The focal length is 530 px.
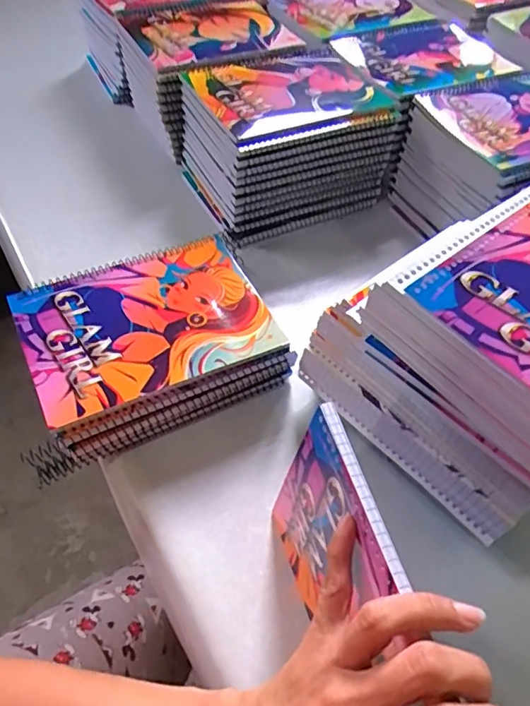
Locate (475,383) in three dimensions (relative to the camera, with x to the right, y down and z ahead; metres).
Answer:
(0.122, 0.018, 0.305)

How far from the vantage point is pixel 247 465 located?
0.428 metres

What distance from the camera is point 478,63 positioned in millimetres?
642

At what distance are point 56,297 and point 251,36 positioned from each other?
1.389 ft

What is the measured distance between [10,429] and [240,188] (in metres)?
0.982

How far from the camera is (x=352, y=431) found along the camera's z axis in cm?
43.8

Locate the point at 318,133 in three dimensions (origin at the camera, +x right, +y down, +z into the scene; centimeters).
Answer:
(5.5, -22.6, 53.9)

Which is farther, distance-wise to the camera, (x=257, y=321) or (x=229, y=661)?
(x=257, y=321)

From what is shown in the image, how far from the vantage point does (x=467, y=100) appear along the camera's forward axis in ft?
1.905

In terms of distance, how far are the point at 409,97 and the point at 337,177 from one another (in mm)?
115

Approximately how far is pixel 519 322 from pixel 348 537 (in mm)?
161

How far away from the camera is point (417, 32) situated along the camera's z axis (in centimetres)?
68.1

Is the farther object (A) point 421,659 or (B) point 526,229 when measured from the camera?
(B) point 526,229

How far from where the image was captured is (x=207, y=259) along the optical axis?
0.496 m

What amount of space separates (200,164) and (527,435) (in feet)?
1.528

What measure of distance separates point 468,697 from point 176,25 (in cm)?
72.3

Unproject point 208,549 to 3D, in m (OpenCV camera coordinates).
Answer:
(-0.042, 0.144, 0.385)

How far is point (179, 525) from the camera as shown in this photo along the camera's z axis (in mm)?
394

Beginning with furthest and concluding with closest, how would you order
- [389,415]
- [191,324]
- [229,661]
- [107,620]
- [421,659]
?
[107,620]
[191,324]
[389,415]
[229,661]
[421,659]

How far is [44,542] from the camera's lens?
44.19 inches

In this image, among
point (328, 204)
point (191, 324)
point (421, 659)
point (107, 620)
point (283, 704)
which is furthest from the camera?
point (328, 204)

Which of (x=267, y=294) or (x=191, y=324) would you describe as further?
(x=267, y=294)

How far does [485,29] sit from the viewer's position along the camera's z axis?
75.6cm
